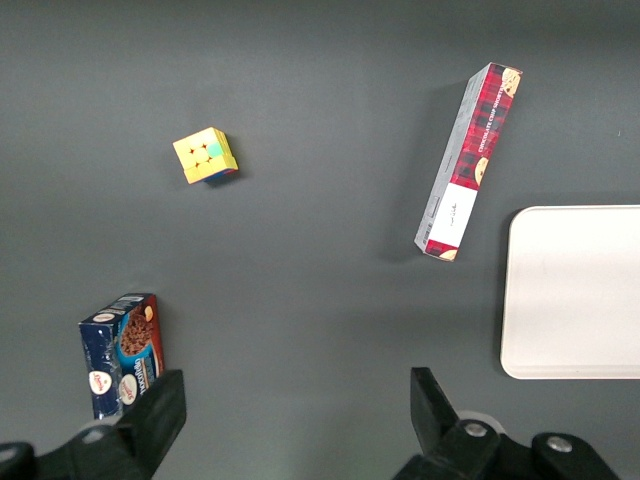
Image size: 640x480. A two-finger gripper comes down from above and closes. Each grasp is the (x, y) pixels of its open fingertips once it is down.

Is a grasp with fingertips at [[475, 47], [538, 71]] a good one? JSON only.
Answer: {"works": false, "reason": "misses"}

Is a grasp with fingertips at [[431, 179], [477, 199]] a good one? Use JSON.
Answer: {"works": true}

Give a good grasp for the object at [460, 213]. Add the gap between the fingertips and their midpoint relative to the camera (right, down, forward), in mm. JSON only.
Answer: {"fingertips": [[439, 149], [486, 182]], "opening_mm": 73, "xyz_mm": [176, -100, 488]}

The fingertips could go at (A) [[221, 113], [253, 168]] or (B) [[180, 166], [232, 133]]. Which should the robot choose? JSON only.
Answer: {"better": "B", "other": "slips"}

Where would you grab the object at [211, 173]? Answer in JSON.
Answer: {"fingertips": [[196, 129], [220, 184]]}

